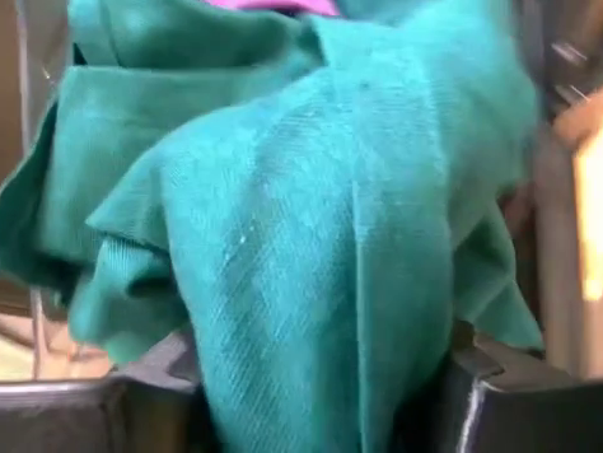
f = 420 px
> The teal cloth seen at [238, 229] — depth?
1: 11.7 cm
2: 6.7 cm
2
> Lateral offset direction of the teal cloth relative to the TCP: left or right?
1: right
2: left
2
